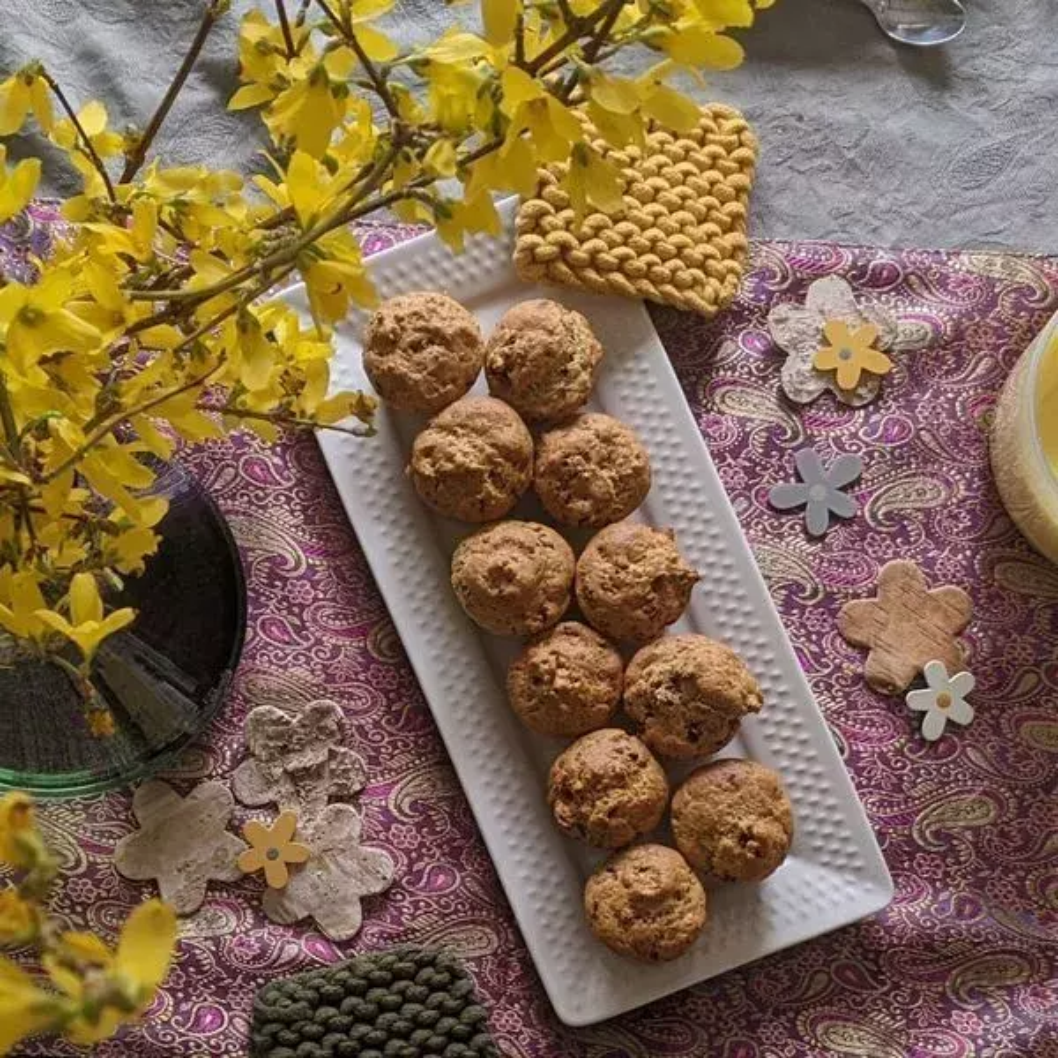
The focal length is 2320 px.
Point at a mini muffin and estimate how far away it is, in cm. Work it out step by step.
Location: (688, 695)
Edges: (625, 693), (762, 697)
Size in the image = √((762 − 625)² + (697 − 693)²) = 137 px
Physical size ≈ 6.0 cm
Depth = focal length × physical size / size in the image = 2320 × 6.0 / 137 = 101.6 cm
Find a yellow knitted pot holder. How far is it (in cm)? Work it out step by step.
Location: (653, 219)
Edges: (519, 274), (752, 180)
Size in the image = √((752 − 519)² + (274 − 180)²) = 251 px
Physical size ≈ 11.4 cm
Depth = focal length × physical size / size in the image = 2320 × 11.4 / 251 = 105.4 cm
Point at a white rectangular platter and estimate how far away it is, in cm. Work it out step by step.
Location: (517, 755)
Edges: (418, 240), (729, 967)
Size in the image = √((729 − 418)² + (967 − 240)²) = 791 px
Physical size ≈ 35.6 cm
Depth = focal length × physical size / size in the image = 2320 × 35.6 / 791 = 104.4 cm
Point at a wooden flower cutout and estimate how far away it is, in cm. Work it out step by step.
Location: (907, 626)
Edges: (868, 649), (963, 591)
Size in the image = √((963 − 868)² + (649 − 591)²) = 111 px
Physical size ≈ 5.1 cm
Depth = focal length × physical size / size in the image = 2320 × 5.1 / 111 = 106.6 cm
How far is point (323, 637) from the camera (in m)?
1.05
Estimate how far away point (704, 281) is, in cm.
105.6
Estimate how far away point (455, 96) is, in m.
0.71
